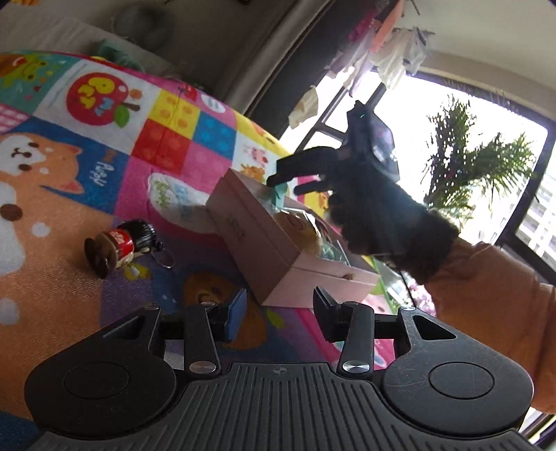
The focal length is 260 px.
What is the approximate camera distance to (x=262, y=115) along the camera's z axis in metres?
1.09

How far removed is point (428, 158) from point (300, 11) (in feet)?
4.75

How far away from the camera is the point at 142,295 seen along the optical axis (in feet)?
0.53

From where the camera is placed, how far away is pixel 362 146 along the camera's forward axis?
9.81 inches

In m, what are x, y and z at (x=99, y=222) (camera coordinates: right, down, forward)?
(-0.157, -0.006, 0.189)

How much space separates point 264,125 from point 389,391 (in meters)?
1.22

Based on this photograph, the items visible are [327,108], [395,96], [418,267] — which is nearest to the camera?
[418,267]

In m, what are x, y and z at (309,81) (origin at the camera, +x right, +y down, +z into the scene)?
(0.154, -0.733, 1.134)

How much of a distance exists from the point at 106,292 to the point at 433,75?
119.72 inches

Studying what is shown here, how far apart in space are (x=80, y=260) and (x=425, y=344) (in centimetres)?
20.1

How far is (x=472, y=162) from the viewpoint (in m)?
1.51

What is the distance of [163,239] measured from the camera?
23.6cm

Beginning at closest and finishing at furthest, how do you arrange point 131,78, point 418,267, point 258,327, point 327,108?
point 258,327 < point 418,267 < point 131,78 < point 327,108

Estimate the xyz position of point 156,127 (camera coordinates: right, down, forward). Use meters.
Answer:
(-0.218, -0.181, 0.402)

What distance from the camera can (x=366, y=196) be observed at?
0.26 metres

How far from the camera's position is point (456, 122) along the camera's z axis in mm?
1562

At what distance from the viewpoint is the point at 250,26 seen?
3.573 feet

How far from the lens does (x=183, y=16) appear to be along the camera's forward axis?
90.2 cm

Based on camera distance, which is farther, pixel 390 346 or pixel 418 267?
pixel 390 346

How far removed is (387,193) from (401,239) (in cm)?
5.0

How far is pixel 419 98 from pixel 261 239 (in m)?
2.81

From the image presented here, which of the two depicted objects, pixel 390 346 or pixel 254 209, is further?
pixel 390 346
